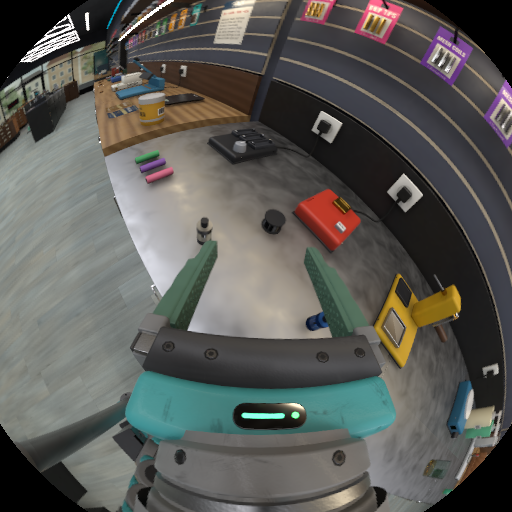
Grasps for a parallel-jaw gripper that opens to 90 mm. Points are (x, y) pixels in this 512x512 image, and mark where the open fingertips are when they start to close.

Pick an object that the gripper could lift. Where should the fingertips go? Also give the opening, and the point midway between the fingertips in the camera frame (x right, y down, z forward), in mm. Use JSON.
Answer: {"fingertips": [[132, 164], [162, 155]], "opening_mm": 84, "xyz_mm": [-275, -246, 369]}

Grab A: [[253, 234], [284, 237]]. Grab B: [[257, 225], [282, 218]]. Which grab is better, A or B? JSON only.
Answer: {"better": "B", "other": "slips"}

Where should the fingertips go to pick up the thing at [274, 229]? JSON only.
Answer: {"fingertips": [[257, 216], [286, 231]]}

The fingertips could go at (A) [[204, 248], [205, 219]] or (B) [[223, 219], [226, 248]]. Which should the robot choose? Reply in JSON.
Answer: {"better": "A", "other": "misses"}

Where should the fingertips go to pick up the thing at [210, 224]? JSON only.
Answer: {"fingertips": [[190, 233], [218, 232]]}

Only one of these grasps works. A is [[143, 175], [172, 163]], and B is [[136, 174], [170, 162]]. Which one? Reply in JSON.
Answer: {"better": "B", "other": "slips"}

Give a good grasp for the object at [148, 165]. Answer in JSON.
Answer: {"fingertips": [[138, 173], [167, 162]]}

